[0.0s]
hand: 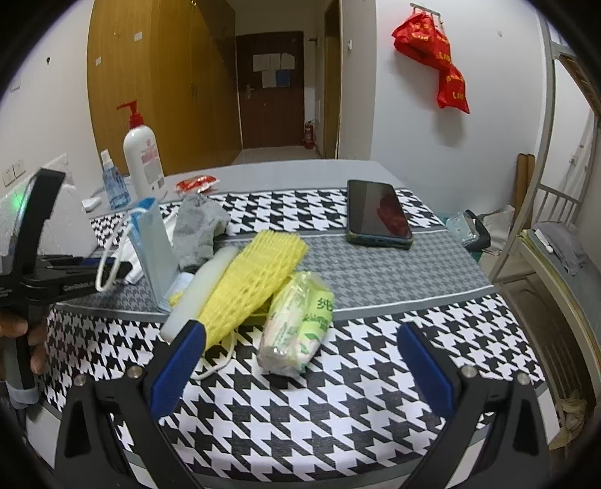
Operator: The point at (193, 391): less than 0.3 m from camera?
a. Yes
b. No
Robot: a. Yes
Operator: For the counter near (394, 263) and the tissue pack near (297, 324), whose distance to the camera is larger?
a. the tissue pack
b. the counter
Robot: b. the counter
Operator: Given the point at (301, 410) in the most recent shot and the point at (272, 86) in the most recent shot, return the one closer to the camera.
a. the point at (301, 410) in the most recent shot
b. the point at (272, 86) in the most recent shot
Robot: a. the point at (301, 410) in the most recent shot
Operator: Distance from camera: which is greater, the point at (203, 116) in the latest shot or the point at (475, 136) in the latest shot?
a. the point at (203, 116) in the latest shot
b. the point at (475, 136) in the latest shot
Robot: a. the point at (203, 116) in the latest shot
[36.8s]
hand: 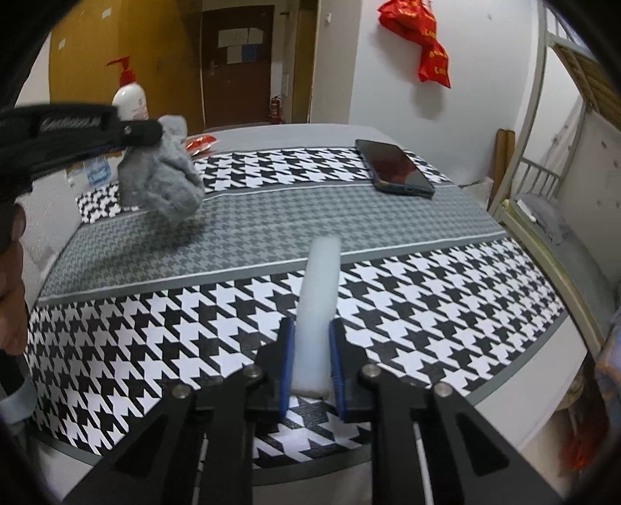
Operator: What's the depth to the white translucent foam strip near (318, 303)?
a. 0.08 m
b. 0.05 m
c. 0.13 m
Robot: c. 0.13 m
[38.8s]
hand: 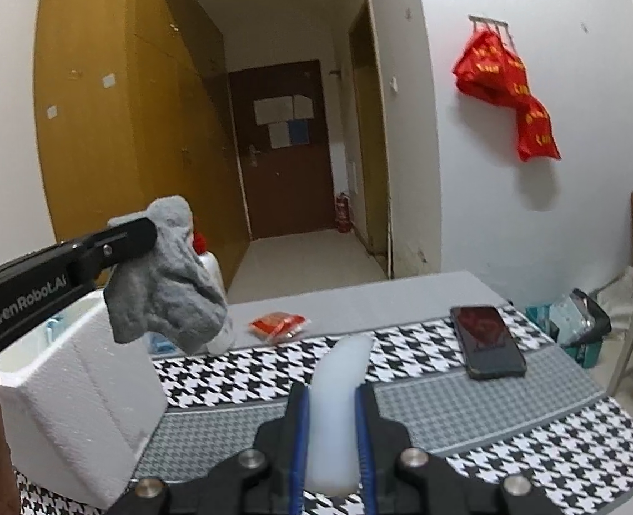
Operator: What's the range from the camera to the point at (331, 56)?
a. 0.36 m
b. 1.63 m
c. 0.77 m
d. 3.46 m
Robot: d. 3.46 m
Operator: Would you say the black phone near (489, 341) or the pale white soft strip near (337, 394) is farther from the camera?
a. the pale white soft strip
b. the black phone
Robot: b. the black phone
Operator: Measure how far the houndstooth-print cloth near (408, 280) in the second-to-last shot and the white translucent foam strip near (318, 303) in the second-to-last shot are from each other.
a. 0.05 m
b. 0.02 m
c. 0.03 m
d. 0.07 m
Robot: d. 0.07 m
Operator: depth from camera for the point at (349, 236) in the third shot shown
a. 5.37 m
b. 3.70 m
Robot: b. 3.70 m
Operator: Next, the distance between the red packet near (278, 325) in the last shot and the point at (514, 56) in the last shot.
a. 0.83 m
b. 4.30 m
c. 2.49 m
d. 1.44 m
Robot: d. 1.44 m
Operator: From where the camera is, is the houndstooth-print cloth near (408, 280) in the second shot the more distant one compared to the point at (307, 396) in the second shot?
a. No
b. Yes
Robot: b. Yes
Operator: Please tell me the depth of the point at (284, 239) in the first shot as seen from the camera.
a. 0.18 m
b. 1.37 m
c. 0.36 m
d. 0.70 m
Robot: a. 0.18 m
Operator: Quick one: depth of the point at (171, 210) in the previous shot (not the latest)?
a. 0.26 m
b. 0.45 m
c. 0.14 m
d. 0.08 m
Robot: c. 0.14 m
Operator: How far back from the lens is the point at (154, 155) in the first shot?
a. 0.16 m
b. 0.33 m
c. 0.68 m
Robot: b. 0.33 m
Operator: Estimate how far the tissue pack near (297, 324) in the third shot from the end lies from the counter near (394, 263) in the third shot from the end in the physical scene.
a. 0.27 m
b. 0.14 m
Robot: b. 0.14 m
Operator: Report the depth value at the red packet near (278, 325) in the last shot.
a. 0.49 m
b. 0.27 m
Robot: a. 0.49 m
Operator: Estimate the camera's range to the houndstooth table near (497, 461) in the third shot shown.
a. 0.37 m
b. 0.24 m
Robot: b. 0.24 m
